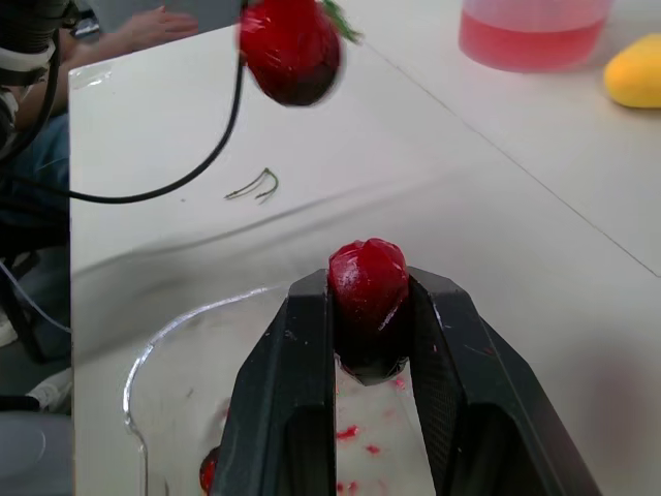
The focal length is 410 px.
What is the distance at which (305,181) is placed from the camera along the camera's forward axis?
35.9cm

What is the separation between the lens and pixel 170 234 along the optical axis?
33.0 centimetres

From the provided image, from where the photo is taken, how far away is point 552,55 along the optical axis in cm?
43.6

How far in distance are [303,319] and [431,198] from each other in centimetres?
27.9

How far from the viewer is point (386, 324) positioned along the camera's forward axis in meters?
0.08

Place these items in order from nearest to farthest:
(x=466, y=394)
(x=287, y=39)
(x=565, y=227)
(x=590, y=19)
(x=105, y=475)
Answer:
(x=466, y=394) → (x=287, y=39) → (x=105, y=475) → (x=565, y=227) → (x=590, y=19)

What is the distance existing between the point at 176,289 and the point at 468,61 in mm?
417

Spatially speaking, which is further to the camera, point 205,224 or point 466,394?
point 205,224

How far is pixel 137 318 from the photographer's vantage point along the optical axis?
28.0 centimetres

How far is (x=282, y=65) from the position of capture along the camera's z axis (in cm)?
9.1

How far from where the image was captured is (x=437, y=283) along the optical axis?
0.271 feet

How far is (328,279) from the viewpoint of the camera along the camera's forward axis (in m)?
0.09

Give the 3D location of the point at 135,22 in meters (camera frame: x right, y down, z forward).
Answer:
(-0.400, -0.460, 0.819)

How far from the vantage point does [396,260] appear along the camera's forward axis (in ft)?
0.28

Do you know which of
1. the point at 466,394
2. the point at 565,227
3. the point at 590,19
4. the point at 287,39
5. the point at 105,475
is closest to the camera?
the point at 466,394

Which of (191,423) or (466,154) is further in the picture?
(466,154)

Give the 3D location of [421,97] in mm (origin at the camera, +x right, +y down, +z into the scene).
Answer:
(97, -162, 435)

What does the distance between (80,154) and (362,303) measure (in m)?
0.44

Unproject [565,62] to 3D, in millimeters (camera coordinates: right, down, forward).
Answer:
(258, -204, 441)

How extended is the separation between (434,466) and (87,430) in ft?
0.78

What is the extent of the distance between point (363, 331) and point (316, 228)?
0.790ft

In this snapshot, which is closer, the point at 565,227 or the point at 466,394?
the point at 466,394

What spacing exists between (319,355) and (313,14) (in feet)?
0.24
